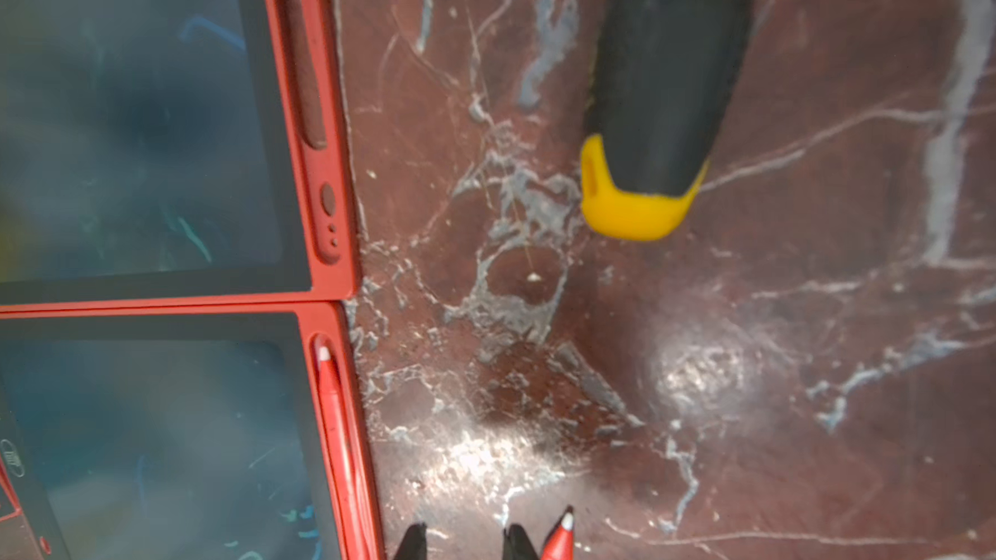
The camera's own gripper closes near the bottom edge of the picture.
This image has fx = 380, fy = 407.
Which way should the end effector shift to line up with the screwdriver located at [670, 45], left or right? right
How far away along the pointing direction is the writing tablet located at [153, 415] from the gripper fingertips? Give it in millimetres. 64 millimetres
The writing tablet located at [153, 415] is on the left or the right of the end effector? left
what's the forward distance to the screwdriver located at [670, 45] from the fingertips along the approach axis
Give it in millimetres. 15 millimetres
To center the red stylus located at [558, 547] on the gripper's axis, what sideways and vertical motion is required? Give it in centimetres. 3.0 centimetres right, 2.4 centimetres down
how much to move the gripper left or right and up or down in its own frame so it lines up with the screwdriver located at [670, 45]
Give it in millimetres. 35 millimetres right, 100 millimetres up
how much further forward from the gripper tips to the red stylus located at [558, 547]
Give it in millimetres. 16 millimetres
